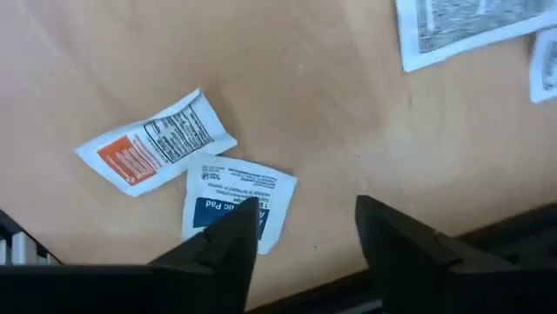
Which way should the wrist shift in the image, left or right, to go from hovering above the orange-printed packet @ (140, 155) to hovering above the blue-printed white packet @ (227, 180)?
Right.
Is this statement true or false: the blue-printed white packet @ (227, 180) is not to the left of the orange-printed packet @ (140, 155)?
True.
